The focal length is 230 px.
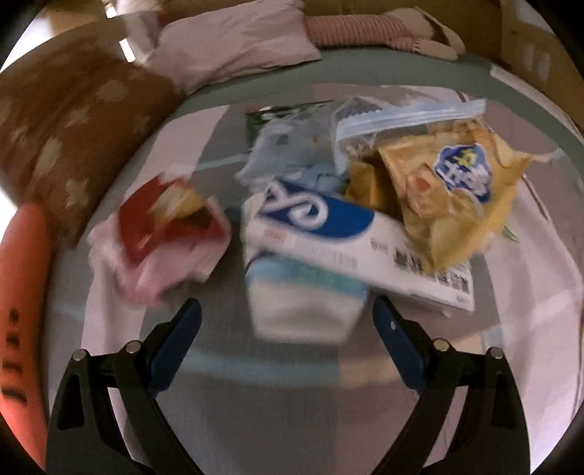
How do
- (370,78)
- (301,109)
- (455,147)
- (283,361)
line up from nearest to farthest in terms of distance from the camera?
(455,147) < (283,361) < (301,109) < (370,78)

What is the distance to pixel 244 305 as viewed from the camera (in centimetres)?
14.2

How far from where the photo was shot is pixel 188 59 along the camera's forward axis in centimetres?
42.3

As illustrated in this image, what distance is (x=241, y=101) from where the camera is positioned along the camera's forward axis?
339mm

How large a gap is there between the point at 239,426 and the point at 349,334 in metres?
0.089

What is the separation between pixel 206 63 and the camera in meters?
0.428

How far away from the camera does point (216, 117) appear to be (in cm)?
31.8

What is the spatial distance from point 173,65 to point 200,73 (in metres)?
0.105

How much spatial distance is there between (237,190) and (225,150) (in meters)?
0.082

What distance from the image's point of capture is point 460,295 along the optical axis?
89 millimetres

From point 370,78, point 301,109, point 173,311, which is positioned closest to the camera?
point 173,311

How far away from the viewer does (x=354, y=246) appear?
9.0cm

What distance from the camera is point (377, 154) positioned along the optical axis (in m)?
0.106

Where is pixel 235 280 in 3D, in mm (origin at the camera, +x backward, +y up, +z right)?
(-154, -30, -38)

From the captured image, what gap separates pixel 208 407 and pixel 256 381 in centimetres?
3.9

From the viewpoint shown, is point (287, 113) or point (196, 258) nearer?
point (196, 258)

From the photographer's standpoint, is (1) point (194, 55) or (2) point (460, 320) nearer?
(2) point (460, 320)

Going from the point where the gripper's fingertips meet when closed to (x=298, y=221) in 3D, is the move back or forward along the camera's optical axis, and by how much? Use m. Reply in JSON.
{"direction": "back", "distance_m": 0.036}

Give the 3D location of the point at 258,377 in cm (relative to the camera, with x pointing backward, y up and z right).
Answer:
(-11.4, -8.3, -1.8)

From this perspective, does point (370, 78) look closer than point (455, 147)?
No

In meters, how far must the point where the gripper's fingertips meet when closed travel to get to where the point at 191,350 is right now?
0.079

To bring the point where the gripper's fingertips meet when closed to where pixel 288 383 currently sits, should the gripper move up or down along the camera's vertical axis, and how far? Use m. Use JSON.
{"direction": "down", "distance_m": 0.047}

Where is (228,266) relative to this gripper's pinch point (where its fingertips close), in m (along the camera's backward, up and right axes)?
(-0.031, 0.015, -0.046)

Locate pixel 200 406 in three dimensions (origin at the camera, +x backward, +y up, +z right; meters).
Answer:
(-0.106, -0.109, -0.057)

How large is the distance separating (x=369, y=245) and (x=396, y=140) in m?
0.056

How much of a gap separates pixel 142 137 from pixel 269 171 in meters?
0.368

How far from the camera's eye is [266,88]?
1.176ft
